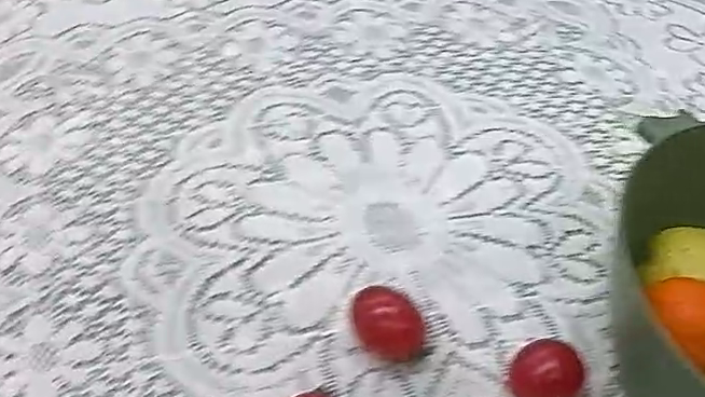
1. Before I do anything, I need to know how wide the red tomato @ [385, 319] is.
2.8 cm
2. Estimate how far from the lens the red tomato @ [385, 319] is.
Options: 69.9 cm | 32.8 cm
32.8 cm
